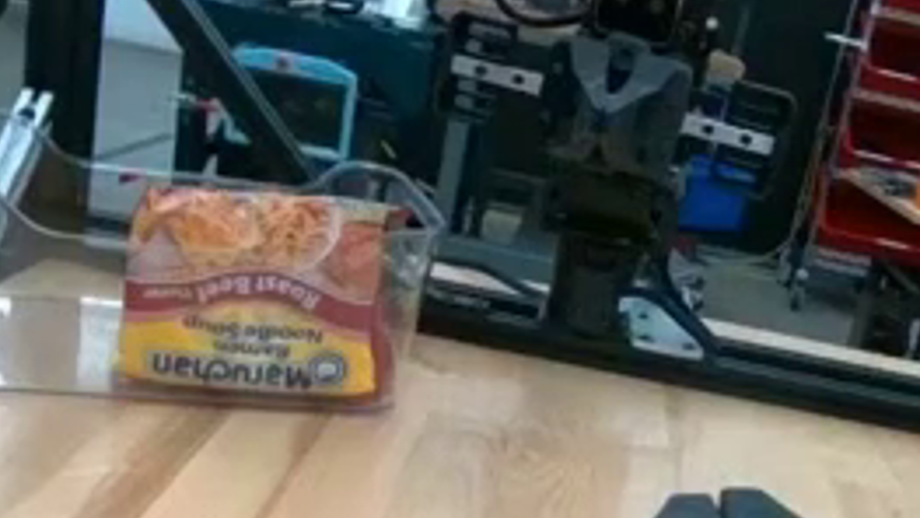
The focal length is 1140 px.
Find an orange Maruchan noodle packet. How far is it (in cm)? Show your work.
Location: (257, 264)
Opposite edges: (127, 286), (382, 304)
Size in pixels = √((382 - 127)² + (304 - 286)²) = 256 px
Actual size ≈ 12.0 cm
Depth = focal length × actual size / size in pixels = 1140 × 12.0 / 256 = 53.4 cm
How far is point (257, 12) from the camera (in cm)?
273.8
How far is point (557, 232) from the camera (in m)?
0.76
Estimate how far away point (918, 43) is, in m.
4.15
